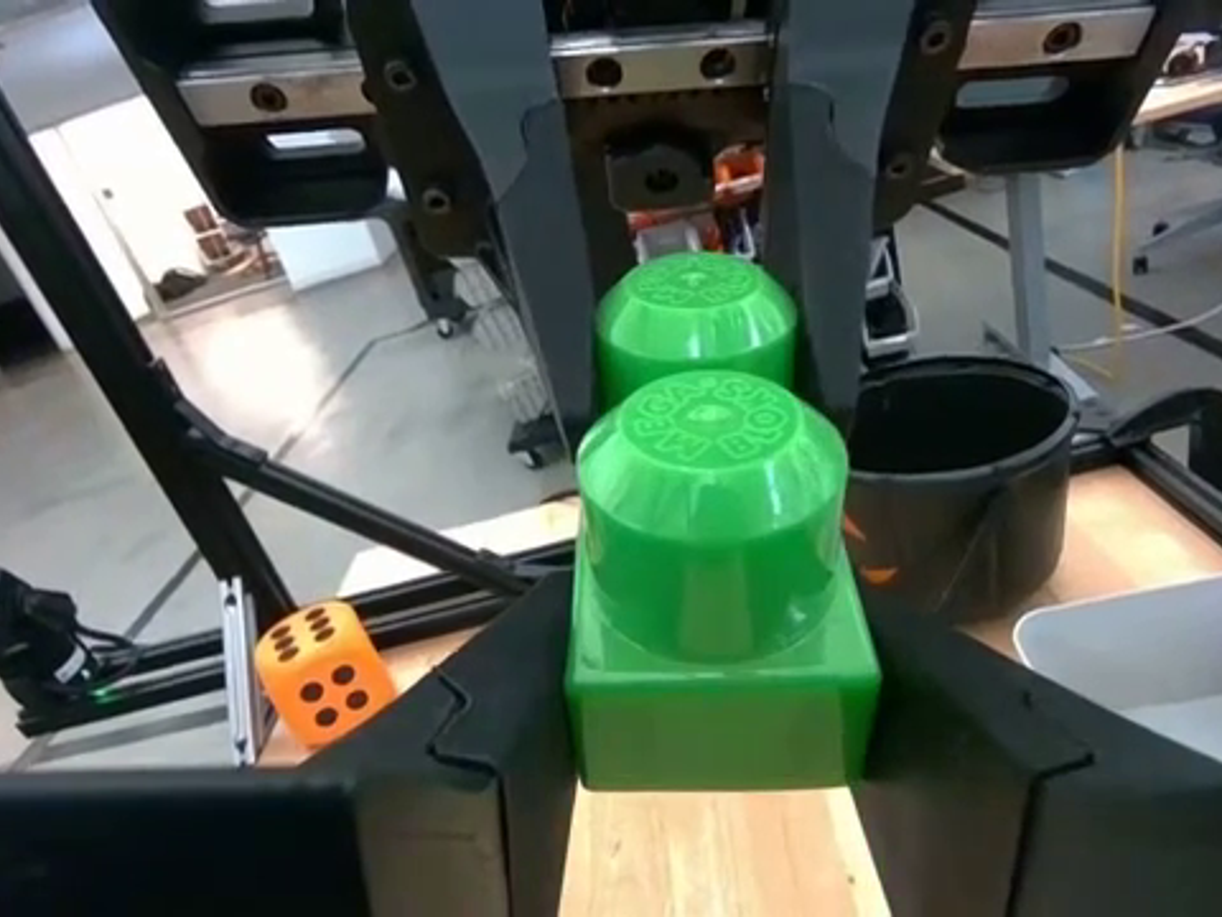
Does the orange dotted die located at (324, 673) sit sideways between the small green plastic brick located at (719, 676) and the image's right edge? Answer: No
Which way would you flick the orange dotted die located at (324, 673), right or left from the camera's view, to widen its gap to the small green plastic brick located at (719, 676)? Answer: Left
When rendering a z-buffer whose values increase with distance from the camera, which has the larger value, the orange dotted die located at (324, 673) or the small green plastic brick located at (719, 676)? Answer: The orange dotted die
